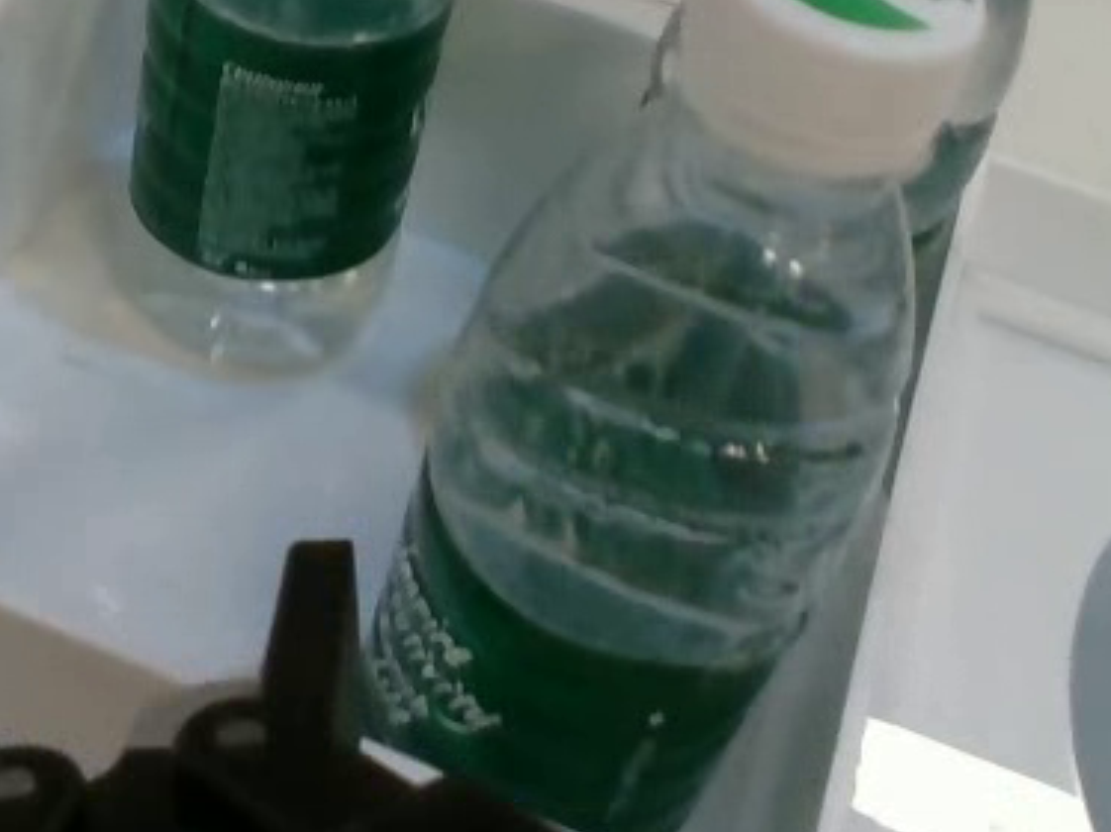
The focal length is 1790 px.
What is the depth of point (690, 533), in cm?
22.7
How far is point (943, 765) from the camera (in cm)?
26.8
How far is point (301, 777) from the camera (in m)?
0.12
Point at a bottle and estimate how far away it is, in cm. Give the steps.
Pixel: (678, 361)
Edge pixels: (496, 263), (885, 448)
Span in the image = √((885 - 496)² + (448 - 263)²) = 431 px
Physical span ≈ 5.6 cm
Distance = focal length · physical span / span in the image = 1790 · 5.6 / 431 = 23.3 cm
